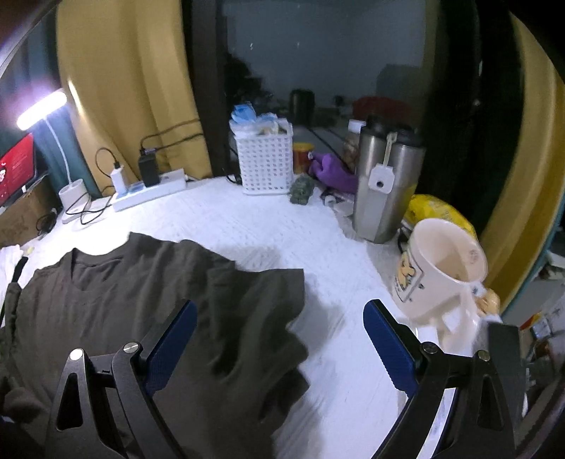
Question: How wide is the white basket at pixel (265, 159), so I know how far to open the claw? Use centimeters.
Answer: 9.4 cm.

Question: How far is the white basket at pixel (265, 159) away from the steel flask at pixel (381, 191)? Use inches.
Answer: 8.2 in.

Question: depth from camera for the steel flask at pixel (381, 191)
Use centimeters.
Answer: 22.2 cm.

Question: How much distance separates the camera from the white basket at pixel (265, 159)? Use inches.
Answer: 13.9 in.

